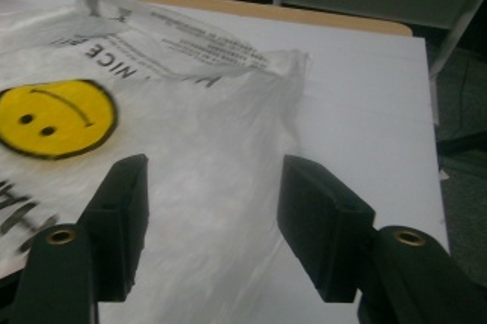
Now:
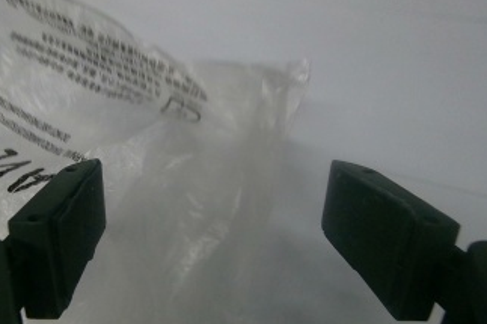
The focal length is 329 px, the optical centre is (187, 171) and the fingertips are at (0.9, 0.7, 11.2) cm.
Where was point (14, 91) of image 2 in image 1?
[166, 62]
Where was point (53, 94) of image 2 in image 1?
[186, 64]
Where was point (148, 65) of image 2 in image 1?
[243, 49]
